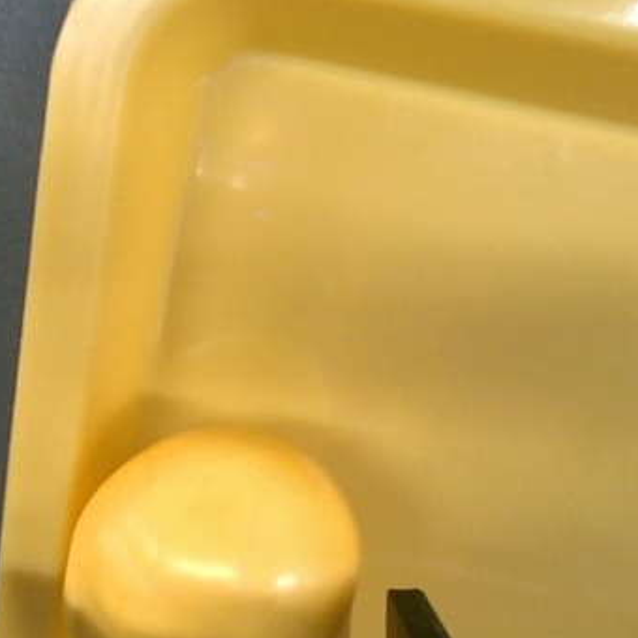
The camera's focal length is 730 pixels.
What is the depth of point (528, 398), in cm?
16.9
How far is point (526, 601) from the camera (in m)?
0.186
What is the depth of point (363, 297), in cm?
16.4
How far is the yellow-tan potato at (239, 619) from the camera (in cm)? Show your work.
Real size ~ 5.8 cm
Edges: (70, 619), (349, 619)
Size in the image = 349 - 70 = 279 px
Distance from the camera = focal length * real size / size in the image = 730 * 5.8 / 279 = 15.2 cm
